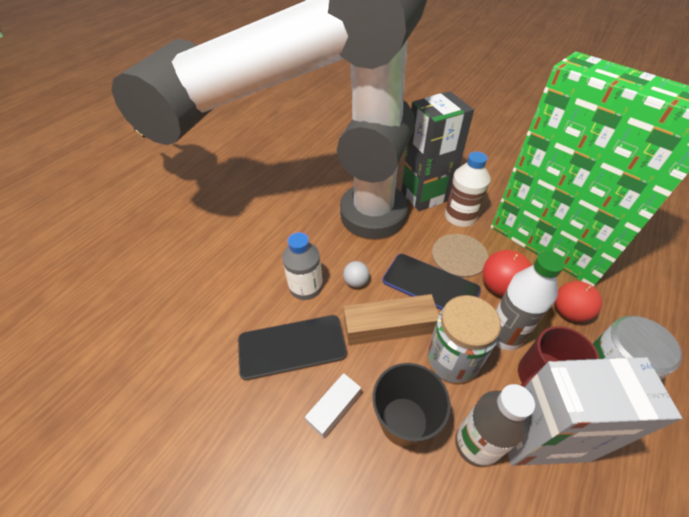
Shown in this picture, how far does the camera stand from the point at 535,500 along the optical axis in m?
0.441

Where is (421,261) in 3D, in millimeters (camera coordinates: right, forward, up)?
(133, 658, -5)

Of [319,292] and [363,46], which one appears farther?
[319,292]

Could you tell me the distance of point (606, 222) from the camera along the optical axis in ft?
1.798

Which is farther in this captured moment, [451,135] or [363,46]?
[451,135]

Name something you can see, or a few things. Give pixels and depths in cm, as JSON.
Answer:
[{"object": "phone", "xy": [290, 347], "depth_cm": 56.1}, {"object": "ball", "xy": [356, 274], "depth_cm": 60.6}, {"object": "box", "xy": [435, 148], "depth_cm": 64.1}]

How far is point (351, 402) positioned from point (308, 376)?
7.3 cm

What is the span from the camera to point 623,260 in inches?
25.96

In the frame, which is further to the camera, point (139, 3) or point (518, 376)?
point (139, 3)

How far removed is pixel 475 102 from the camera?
1.001 m

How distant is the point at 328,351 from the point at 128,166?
652 mm

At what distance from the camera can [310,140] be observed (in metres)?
0.908

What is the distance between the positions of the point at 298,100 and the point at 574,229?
75.4 cm

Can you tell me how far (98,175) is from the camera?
843 mm

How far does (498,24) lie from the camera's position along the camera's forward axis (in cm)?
132.8

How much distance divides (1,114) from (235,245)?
0.862 meters

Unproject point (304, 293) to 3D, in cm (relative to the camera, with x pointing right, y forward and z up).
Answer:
(-6.4, 60.7, -5.5)

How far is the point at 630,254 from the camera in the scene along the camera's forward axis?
66.8cm
